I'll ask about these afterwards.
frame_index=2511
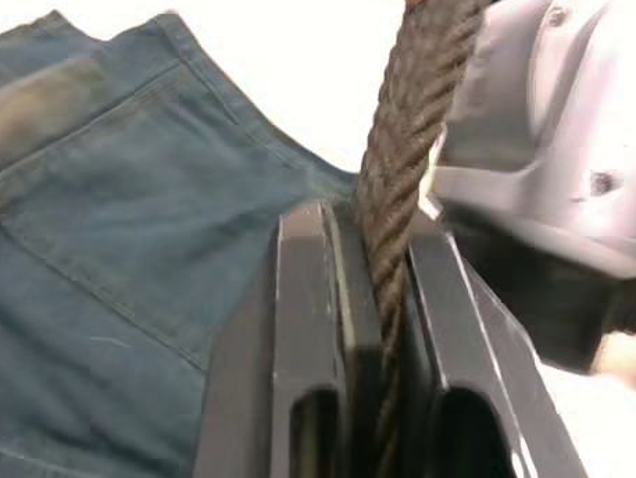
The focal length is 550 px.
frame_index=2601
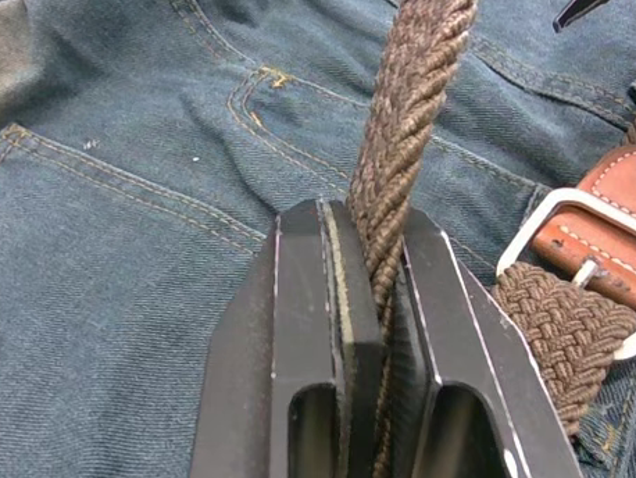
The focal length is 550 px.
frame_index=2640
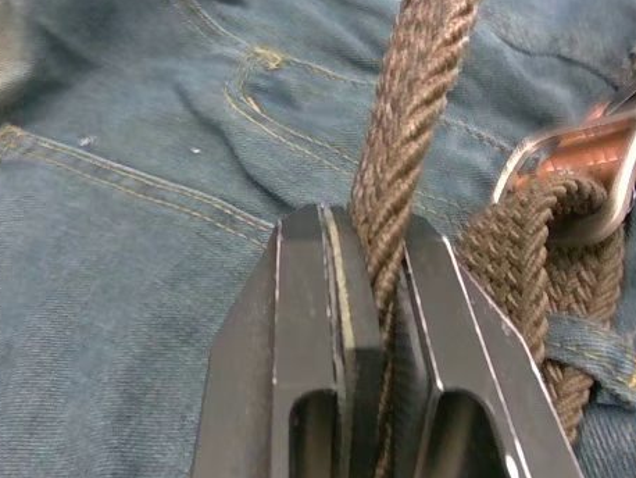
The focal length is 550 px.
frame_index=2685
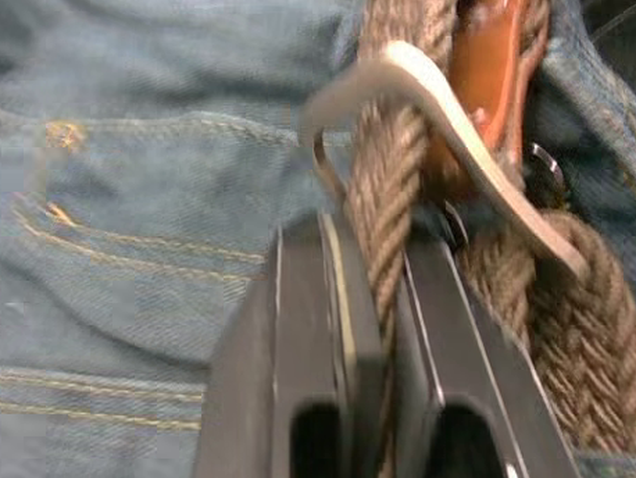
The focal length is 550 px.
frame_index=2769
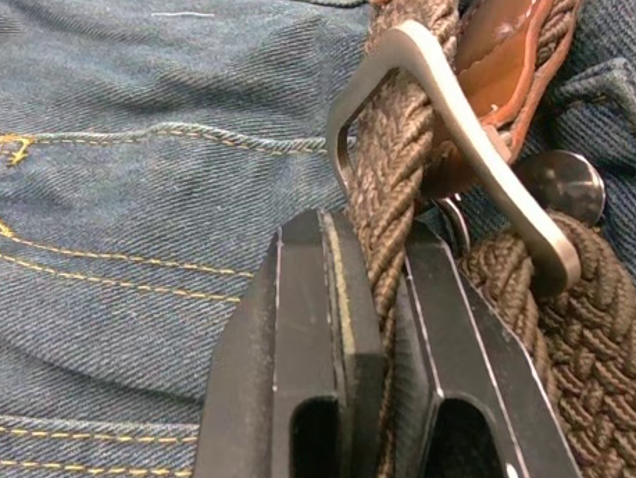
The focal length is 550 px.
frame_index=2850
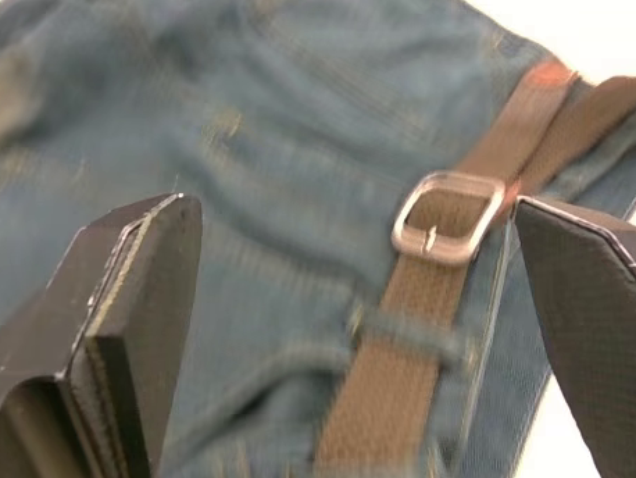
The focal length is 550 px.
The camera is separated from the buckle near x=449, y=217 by 24.5cm.
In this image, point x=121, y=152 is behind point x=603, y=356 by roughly 20.4cm.
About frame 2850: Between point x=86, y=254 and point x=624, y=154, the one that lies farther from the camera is point x=624, y=154.
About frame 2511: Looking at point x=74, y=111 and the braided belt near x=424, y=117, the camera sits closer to the braided belt near x=424, y=117.
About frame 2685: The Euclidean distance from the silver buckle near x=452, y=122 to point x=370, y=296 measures 2.4cm.
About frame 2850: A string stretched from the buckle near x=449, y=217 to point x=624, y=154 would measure 11.8cm.
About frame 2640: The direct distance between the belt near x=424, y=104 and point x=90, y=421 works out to 13.9cm.
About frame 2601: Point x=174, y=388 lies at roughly 16.2cm from the camera.
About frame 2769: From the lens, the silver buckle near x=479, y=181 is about 7.1cm away.
